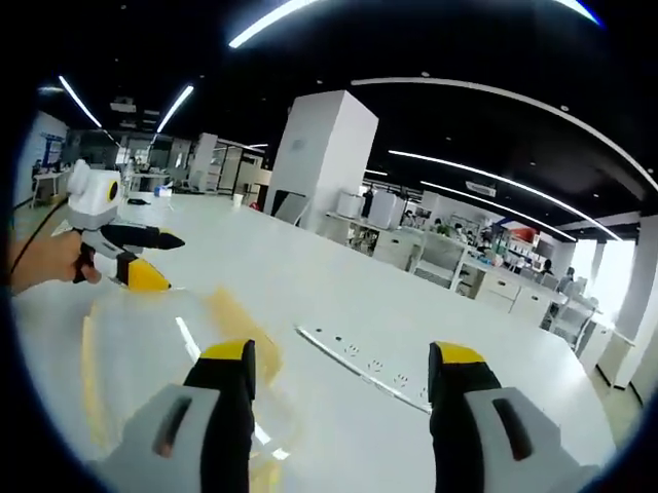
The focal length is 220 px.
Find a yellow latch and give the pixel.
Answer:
(239,331)

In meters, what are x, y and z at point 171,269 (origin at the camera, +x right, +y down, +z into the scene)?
(-0.351, 0.038, 0.343)

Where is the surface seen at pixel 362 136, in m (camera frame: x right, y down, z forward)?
(0.331, -1.857, 3.136)

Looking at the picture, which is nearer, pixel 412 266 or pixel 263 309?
pixel 263 309

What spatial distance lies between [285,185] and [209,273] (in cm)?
289.9

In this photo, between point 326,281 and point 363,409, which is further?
point 326,281

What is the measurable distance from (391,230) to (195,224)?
2.059m

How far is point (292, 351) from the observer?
264mm

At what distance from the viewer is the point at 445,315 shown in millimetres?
495

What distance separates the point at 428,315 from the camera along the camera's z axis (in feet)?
1.571

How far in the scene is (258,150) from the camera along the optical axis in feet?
19.838

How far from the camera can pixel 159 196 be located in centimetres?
102.5

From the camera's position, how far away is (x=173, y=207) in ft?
2.771

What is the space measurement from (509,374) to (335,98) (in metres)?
3.393

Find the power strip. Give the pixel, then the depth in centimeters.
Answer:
(360, 365), 26.7 centimeters

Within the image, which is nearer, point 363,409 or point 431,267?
point 363,409

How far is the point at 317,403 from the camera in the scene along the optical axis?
0.625 ft

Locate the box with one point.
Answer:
(144,359)

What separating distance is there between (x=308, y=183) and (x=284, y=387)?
2.870 meters

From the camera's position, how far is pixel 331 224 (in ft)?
10.604
